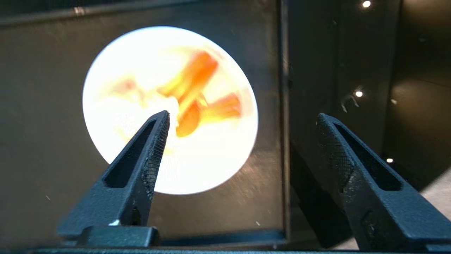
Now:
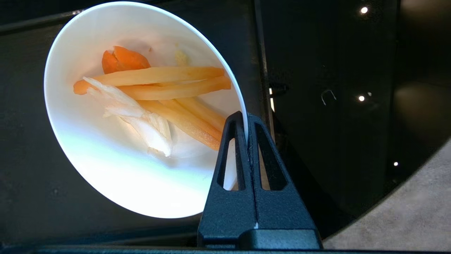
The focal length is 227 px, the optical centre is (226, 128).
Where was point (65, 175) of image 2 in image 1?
[55, 180]
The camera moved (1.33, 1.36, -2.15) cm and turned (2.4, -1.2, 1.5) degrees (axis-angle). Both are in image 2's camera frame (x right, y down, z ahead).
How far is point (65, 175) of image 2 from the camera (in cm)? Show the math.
Same point in image 1: (55, 180)
Lens distortion: small
Without the rotation = (55, 180) rotated by (-2.4, 1.2, -1.5) degrees = (62, 194)
Shift in y = 194 − 175 = 19 px
Pixels from centre = 194 − 128 = 66 px
Depth = (focal length × move down − pixels from centre × move ahead) / shift = (227 × 1.36 − 66 × (-2.15)) / 19 = (308.72 − (-141.9)) / 19 = 450.62 / 19 = 23.7 cm
